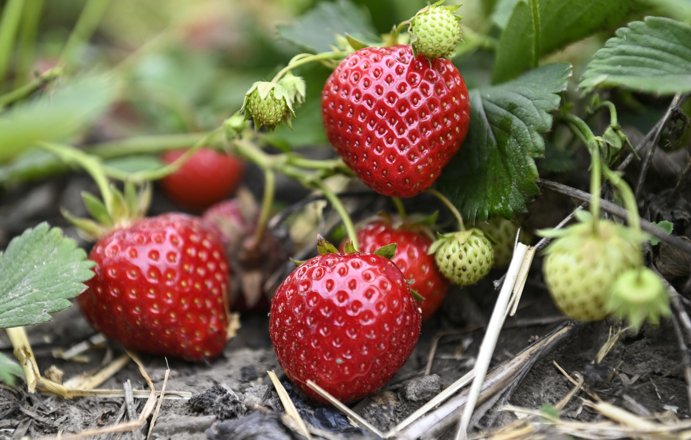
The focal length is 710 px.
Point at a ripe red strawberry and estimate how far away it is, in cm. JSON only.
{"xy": [161, 287], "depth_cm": 18.2}
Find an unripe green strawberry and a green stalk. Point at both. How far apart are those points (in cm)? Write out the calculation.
Unripe green strawberry: pixel (588, 265), depth ~ 13.5 cm
Green stalk: pixel (627, 204), depth ~ 14.5 cm
Offset in the image plane ~ 1.7 cm
Depth offset = 14.5 - 13.5 = 1.0 cm
Total distance = sqrt(offset in the image plane**2 + depth offset**2) = sqrt(1.7**2 + 1.0**2) = 2.0 cm
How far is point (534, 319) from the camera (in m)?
0.18
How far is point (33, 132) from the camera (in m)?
0.12
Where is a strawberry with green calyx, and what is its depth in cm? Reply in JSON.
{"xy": [345, 322], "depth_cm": 15.5}
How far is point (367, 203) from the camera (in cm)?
21.2
